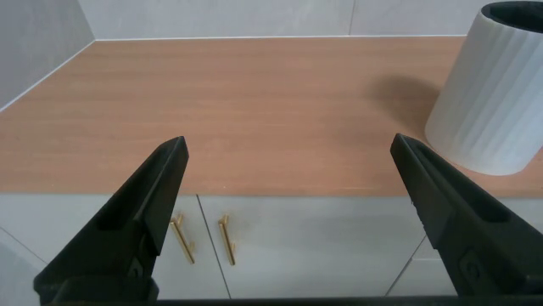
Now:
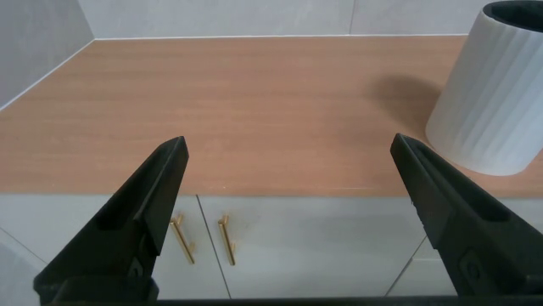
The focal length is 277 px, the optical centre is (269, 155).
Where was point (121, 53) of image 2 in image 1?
[122, 54]
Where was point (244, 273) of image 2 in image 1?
[245, 273]
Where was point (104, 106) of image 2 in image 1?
[105, 107]
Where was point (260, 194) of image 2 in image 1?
[260, 193]
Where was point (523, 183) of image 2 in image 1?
[521, 182]
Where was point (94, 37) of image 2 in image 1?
[95, 38]
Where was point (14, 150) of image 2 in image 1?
[15, 150]
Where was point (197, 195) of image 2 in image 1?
[197, 195]
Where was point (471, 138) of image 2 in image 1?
[470, 138]
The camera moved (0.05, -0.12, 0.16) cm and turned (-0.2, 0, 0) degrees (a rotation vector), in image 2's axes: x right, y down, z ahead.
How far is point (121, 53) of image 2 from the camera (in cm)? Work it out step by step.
In image 1: (122, 54)
Lens distortion: small
With the camera's turn undone = (122, 54) rotated by (0.2, 0, 0) degrees = (122, 53)
Disparity in x = 122 − 121 = 1 px, too small to triangulate
Depth by eye ≈ 73.5 cm
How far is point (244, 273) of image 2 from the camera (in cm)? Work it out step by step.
In image 1: (245, 273)
Lens distortion: small
With the camera's turn undone = (245, 273) rotated by (0.2, 0, 0) degrees = (245, 272)
Disparity in x = 245 − 244 = 1 px, too small to triangulate
Depth by eye ≈ 60.4 cm
